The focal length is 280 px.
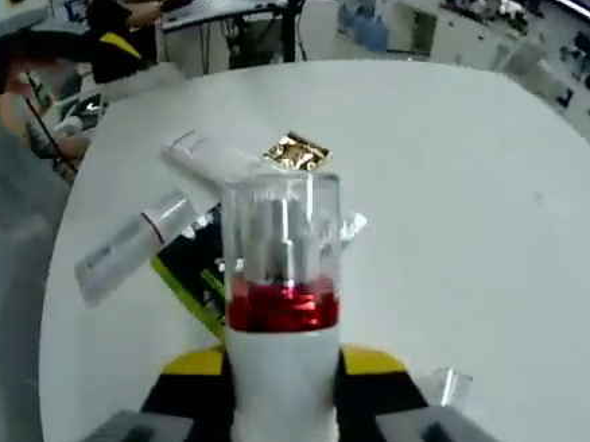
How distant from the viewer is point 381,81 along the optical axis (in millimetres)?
478

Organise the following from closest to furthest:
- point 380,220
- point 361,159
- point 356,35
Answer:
point 380,220 → point 361,159 → point 356,35

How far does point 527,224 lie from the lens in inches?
9.86

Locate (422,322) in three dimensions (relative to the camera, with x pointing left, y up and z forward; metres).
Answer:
(-0.096, -0.076, 0.188)

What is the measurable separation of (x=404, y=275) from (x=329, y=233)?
0.514ft

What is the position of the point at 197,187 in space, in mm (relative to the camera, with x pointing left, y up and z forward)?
(101, 34, 279)

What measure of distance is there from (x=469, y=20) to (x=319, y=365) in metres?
3.151

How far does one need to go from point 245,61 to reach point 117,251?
2065 millimetres

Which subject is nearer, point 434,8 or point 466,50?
point 466,50

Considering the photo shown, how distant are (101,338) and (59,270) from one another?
0.330 ft

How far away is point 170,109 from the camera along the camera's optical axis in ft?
1.326

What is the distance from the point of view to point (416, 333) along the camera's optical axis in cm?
18.2

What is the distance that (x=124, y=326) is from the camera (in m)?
0.180

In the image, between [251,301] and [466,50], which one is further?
[466,50]

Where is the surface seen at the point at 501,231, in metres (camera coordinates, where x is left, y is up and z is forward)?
(-0.222, -0.011, 0.244)

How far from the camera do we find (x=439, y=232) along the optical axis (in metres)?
0.244

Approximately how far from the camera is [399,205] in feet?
0.870

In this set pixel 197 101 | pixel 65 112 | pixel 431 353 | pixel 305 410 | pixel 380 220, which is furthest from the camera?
pixel 65 112

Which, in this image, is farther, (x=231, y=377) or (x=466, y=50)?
(x=466, y=50)

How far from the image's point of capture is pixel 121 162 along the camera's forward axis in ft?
1.035

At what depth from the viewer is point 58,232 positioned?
0.782 feet

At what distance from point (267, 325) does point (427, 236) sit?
20.6 centimetres

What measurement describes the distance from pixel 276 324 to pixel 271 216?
32 millimetres
